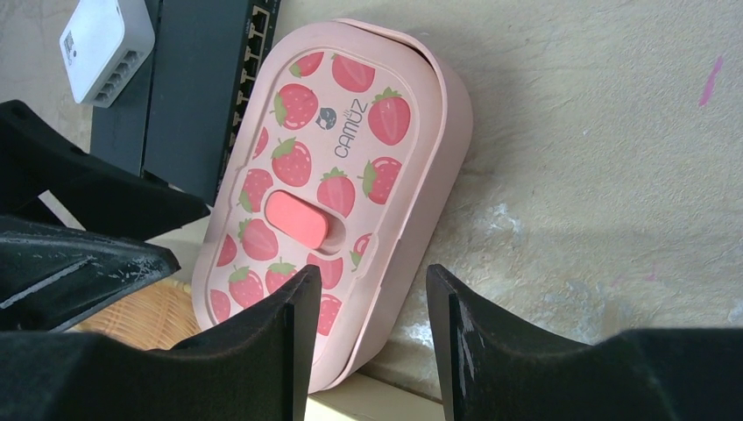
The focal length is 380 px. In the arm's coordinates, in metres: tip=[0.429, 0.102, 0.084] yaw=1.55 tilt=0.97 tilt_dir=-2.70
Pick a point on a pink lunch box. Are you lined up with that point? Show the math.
Pink lunch box: at (351, 145)
Where the gripper would land if lowered vertically: (444, 266)
Offset right in the image ≈ -0.023 m
Offset up in the image ≈ 0.060 m
Image right, in the arm's axes = (cos(yaw), sin(yaw)) = (cos(1.55), sin(1.55)) = (0.021, 1.000)
Image up, in the arm's axes = (-sin(yaw), cos(yaw)) = (-1.000, 0.021)
Move = offset right * image right + offset up * image up = -0.023 * (0.021, 1.000) + 0.060 * (-1.000, 0.021) = (-0.060, -0.022) m
Target = tip + move = (0.429, 0.102) + (-0.060, -0.022) = (0.369, 0.080) m
Length of the move = sqrt((-0.060)^2 + (-0.022)^2) = 0.064 m
Lined up (within 0.02 m)? 0.064 >= 0.02, so no
